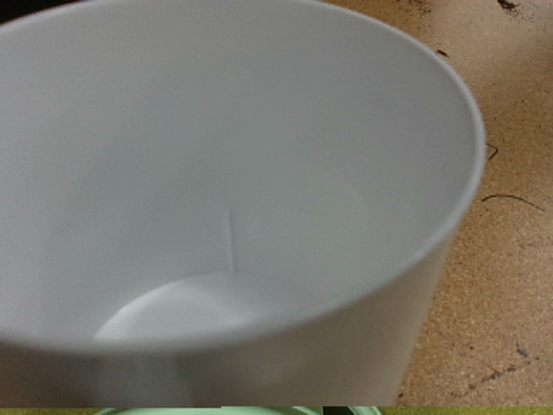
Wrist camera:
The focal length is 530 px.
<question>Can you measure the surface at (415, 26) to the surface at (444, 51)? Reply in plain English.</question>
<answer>The vector from the surface at (415, 26) to the surface at (444, 51) has a length of 0.05 m.</answer>
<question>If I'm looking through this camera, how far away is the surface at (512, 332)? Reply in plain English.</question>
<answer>From the lens, the surface at (512, 332) is about 0.26 m away.</answer>
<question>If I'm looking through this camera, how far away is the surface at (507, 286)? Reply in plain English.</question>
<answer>The image puts the surface at (507, 286) at a depth of 0.28 m.</answer>
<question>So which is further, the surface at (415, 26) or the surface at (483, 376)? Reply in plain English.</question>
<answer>Of the surface at (415, 26) and the surface at (483, 376), the camera is farther from the surface at (415, 26).</answer>
